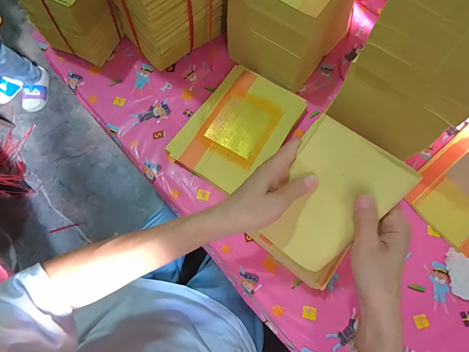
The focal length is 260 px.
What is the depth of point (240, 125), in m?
0.475
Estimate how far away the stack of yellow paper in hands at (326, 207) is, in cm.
29.0
